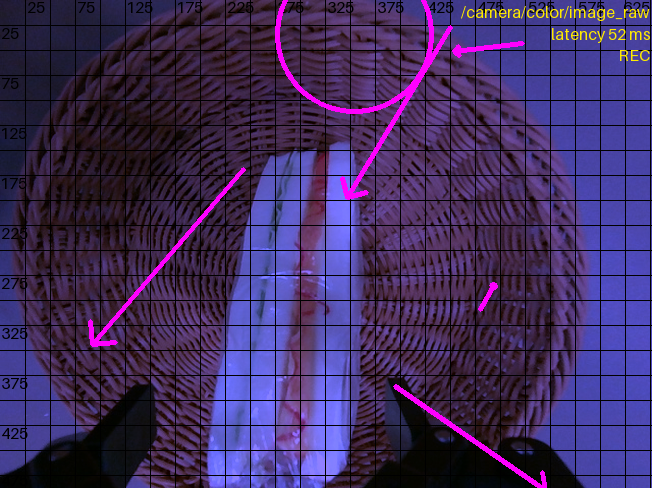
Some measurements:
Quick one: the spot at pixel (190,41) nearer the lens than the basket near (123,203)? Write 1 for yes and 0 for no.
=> 1
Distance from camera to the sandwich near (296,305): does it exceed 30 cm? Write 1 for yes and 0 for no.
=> 0
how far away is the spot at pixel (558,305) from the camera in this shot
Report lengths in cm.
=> 18.3
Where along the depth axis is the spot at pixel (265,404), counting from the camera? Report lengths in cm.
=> 14.2
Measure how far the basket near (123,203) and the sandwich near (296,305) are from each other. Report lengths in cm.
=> 14.5
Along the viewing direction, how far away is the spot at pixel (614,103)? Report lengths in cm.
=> 20.9
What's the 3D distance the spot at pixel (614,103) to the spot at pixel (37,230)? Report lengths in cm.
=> 31.3
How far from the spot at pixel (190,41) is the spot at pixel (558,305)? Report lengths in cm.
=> 20.6
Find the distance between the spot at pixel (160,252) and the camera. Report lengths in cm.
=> 24.5
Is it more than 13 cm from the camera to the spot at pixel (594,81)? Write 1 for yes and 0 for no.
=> 1
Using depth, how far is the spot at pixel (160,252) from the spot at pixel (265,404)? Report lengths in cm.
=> 14.2
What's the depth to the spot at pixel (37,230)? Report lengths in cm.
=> 20.6
